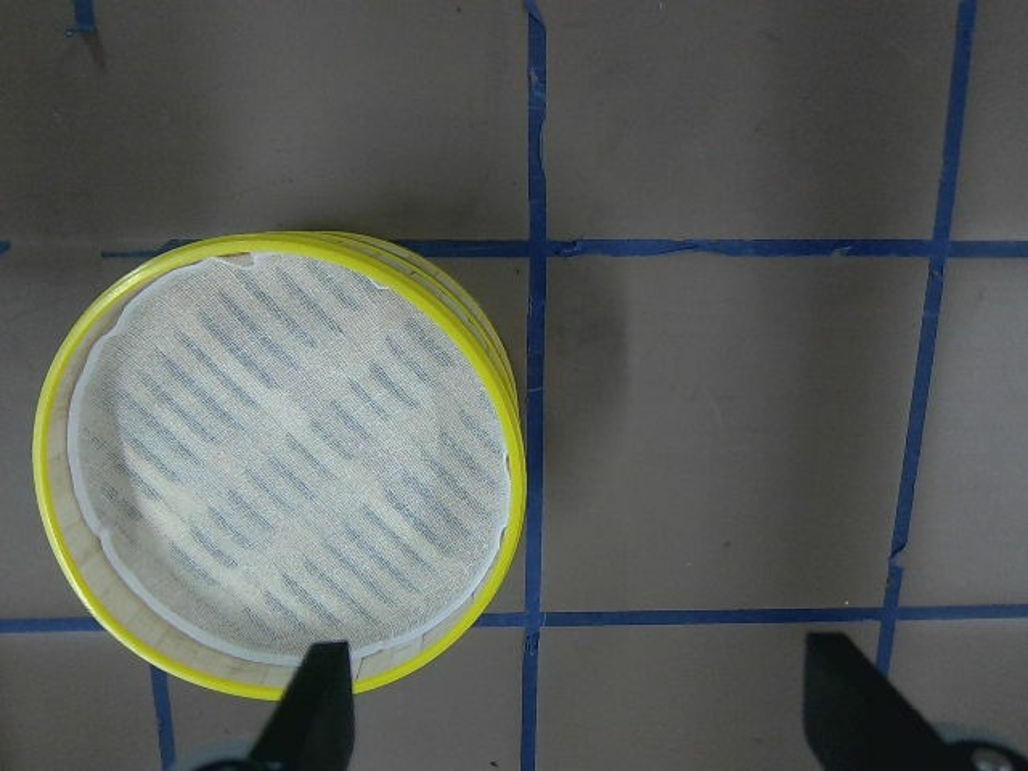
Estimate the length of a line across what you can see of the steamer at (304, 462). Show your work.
Real span ≈ 21.7 cm
Edges: (35, 485), (522, 445)
Apparent span = √((522 - 35)² + (485 - 445)²) = 489 px
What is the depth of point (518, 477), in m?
0.341
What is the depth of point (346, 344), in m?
0.352
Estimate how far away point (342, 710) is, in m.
0.137
